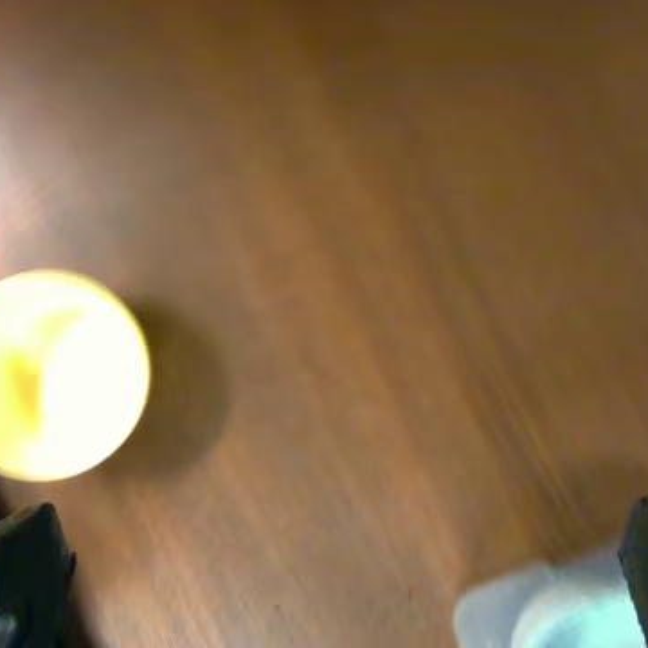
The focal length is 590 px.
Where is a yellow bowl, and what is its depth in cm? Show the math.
Location: (45, 366)
Endpoints: (43, 270), (43, 479)
Apparent span = 479 - 270 = 209 px
Real span ≈ 12.9 cm
Depth = focal length * real span / apparent span = 590 * 12.9 / 209 = 36.4 cm
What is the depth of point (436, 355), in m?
0.397
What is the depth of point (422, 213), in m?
0.395
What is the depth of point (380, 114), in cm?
39.3
